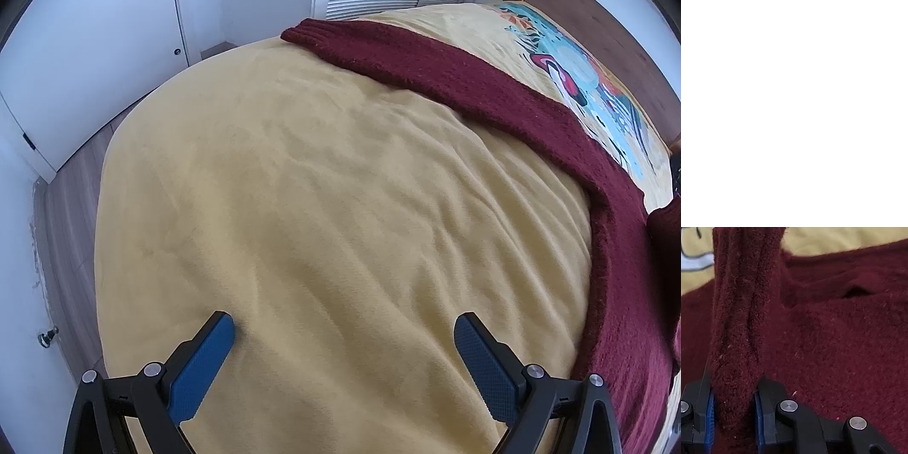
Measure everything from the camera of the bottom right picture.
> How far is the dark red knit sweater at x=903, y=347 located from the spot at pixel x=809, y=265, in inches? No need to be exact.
5
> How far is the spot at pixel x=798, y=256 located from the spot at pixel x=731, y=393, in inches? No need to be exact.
7
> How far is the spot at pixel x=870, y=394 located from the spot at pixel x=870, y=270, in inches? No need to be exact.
4
